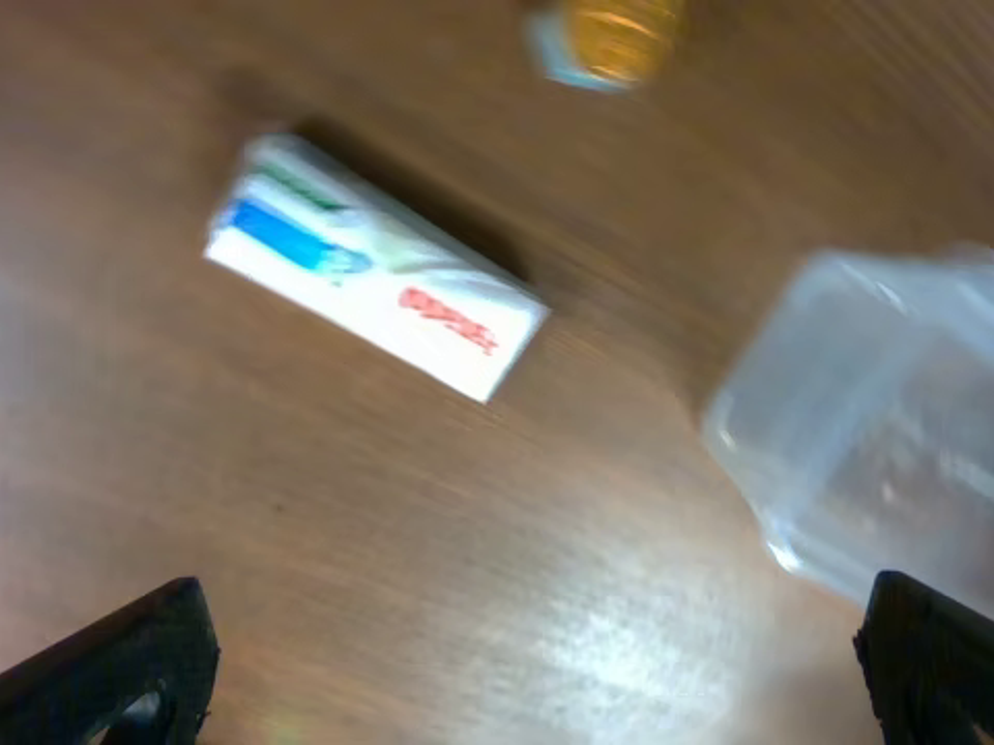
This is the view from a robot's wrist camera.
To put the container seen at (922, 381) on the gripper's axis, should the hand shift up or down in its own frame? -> down
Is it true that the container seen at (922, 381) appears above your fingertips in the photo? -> yes
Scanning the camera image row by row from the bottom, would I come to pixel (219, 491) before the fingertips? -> no
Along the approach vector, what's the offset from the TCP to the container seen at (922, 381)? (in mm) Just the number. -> 250
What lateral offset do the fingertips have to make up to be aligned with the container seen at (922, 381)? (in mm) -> right 203
